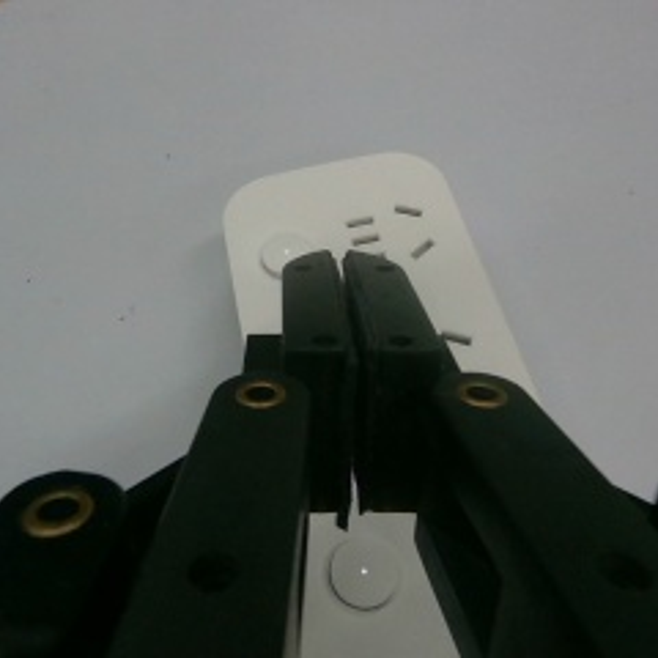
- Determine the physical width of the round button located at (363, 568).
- 14 mm
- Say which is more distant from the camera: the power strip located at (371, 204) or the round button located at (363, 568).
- the power strip
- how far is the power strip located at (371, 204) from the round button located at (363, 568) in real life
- 99 mm
